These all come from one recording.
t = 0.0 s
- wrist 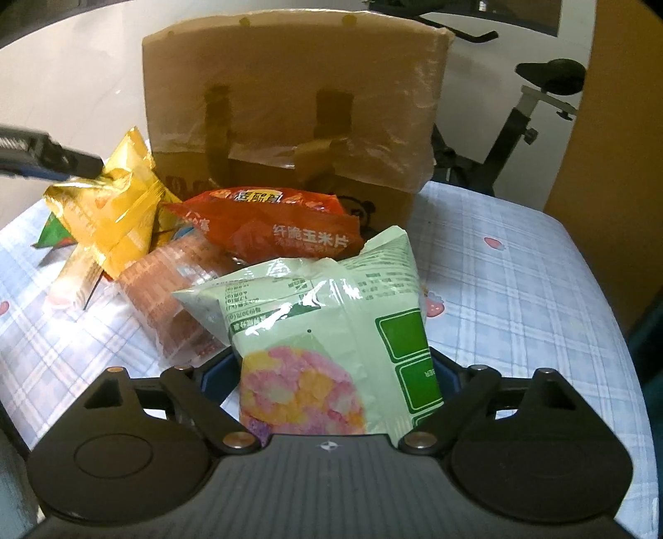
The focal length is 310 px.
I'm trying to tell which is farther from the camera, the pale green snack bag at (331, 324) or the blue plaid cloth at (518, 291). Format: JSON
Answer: {"result": "blue plaid cloth"}
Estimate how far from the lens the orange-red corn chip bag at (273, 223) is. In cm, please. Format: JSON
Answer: {"result_cm": 17.6}
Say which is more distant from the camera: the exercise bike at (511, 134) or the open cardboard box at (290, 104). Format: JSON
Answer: {"result": "exercise bike"}
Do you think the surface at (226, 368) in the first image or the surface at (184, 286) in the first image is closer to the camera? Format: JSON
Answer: {"result": "surface at (226, 368) in the first image"}
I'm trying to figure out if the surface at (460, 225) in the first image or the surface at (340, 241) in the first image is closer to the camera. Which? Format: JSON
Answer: {"result": "surface at (340, 241) in the first image"}
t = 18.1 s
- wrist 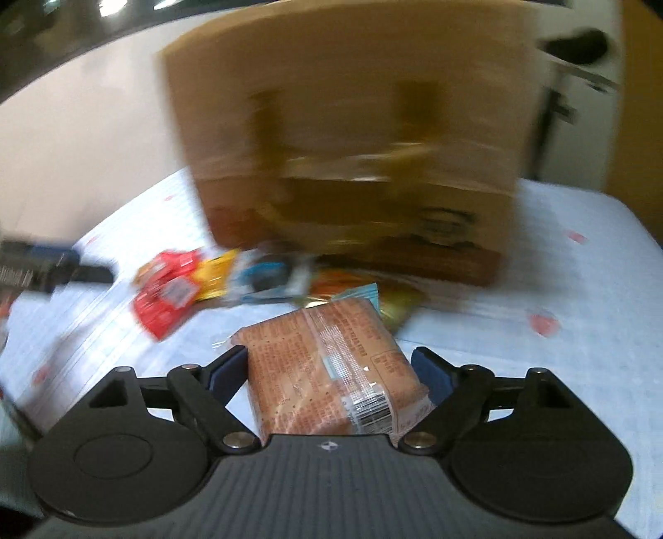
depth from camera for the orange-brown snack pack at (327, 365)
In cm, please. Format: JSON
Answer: {"result_cm": 11.7}
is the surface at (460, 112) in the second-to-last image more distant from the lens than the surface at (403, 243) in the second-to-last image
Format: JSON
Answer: {"result": true}
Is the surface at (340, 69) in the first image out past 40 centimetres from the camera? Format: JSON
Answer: {"result": false}
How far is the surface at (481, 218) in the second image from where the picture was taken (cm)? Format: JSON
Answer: {"result_cm": 19.6}
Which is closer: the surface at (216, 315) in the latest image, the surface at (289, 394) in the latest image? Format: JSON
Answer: {"result": "surface at (289, 394) in the latest image"}
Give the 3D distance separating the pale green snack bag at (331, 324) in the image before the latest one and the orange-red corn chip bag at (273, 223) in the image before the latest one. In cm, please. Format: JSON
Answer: {"result_cm": 9.1}
